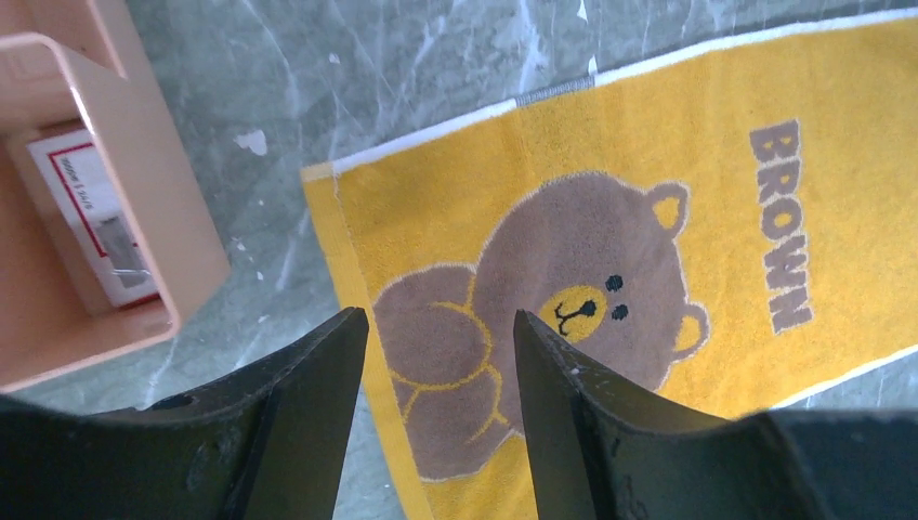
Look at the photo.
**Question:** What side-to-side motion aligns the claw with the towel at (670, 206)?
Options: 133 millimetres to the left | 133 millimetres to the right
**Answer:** 133 millimetres to the right

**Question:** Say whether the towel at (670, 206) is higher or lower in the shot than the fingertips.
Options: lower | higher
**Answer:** higher

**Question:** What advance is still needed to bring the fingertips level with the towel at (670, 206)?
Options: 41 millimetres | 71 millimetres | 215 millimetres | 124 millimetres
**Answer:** 124 millimetres

